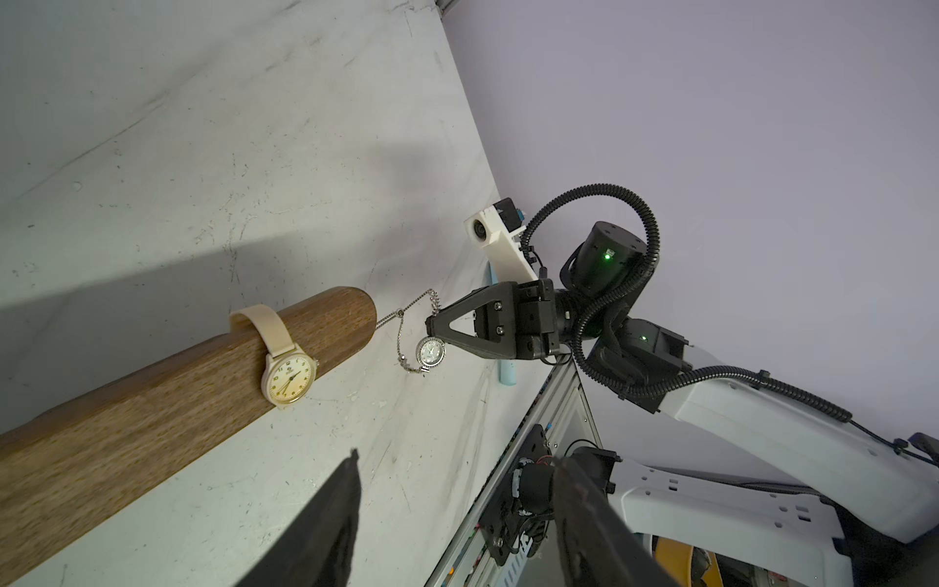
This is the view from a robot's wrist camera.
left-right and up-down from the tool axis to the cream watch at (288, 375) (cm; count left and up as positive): 10.8, -4.9
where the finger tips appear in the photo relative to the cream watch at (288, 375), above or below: below
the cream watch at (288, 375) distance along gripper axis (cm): 9.8
